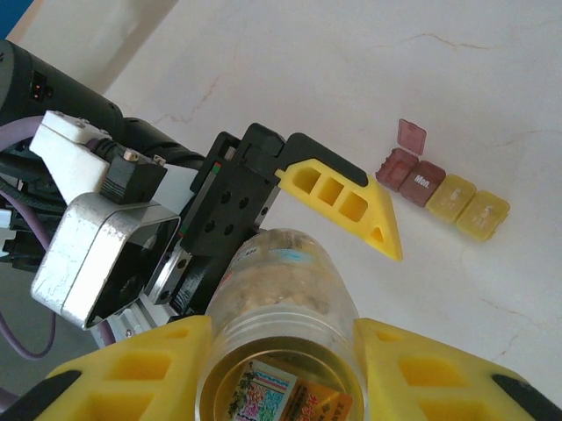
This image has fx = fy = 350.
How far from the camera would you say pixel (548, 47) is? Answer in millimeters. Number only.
330
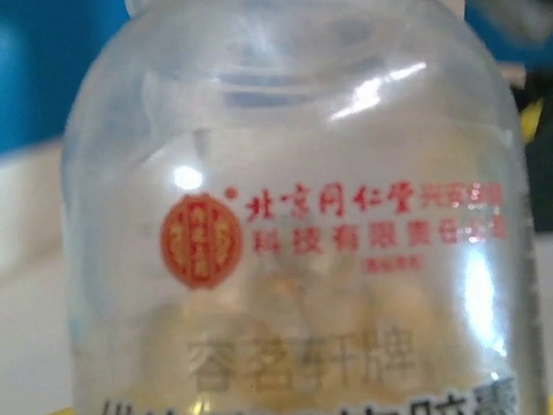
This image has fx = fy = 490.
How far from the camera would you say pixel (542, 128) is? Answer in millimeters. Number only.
194
